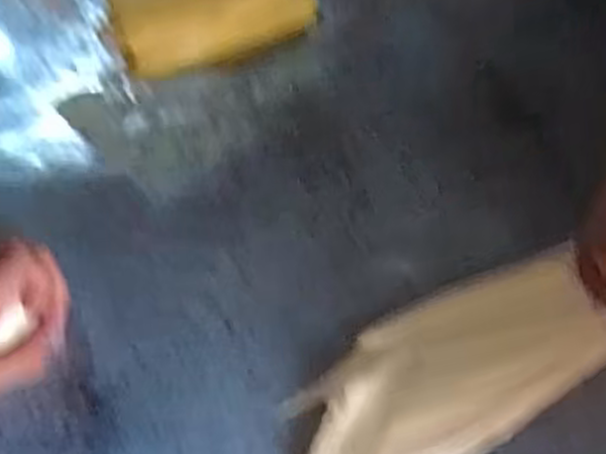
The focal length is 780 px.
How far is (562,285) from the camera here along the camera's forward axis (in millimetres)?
489

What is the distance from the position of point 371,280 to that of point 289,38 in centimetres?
20.6

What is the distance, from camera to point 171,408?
0.466m

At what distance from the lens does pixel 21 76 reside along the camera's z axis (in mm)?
579

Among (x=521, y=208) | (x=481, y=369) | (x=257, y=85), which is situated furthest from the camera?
(x=257, y=85)

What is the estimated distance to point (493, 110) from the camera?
554mm

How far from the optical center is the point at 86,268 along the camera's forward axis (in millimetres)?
508

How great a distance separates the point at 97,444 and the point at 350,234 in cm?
20.6

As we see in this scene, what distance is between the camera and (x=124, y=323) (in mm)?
492

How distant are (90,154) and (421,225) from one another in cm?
23.4

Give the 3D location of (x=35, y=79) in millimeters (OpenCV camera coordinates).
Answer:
(-194, -107, 578)

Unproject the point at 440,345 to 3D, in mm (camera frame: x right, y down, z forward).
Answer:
(86, 74, 479)

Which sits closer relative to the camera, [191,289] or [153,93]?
[191,289]

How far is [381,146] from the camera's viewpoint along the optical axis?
21.83 inches

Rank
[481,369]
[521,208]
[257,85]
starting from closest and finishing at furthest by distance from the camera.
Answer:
[481,369] → [521,208] → [257,85]

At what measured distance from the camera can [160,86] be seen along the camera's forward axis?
0.571 metres

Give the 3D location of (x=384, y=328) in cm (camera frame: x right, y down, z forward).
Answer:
(5.1, 6.4, 48.3)

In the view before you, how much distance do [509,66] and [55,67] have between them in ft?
1.089

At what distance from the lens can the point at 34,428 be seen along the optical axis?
1.508ft

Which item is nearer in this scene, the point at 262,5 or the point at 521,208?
the point at 521,208

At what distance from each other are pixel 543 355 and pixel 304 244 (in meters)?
0.168

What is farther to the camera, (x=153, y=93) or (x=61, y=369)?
(x=153, y=93)

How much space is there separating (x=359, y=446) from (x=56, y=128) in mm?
307
